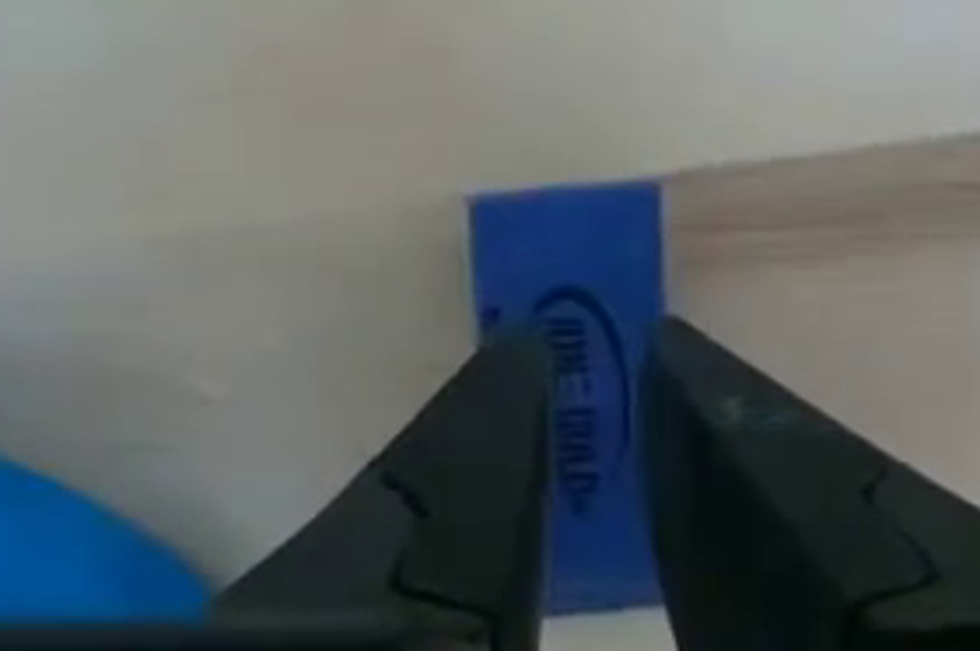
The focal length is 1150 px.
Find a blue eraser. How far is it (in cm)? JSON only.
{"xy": [568, 243], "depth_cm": 11.5}
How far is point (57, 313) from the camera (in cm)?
12.6
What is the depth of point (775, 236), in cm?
12.2
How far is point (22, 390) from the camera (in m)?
0.127
